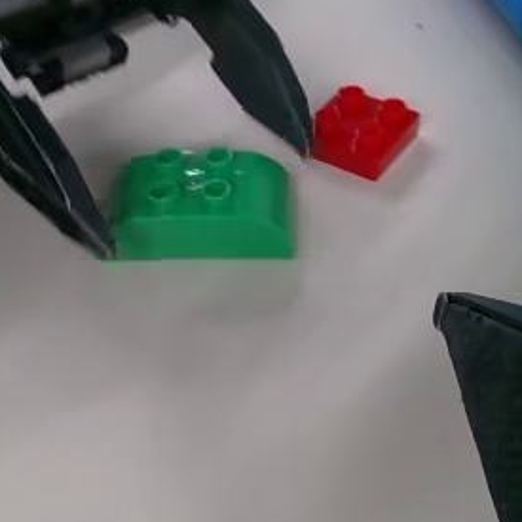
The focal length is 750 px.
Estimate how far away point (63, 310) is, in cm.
24.3
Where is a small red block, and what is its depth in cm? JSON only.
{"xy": [361, 131], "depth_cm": 25.1}
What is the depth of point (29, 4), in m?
0.224
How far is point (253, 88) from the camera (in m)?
0.250
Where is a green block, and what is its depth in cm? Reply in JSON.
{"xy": [219, 204], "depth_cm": 23.0}
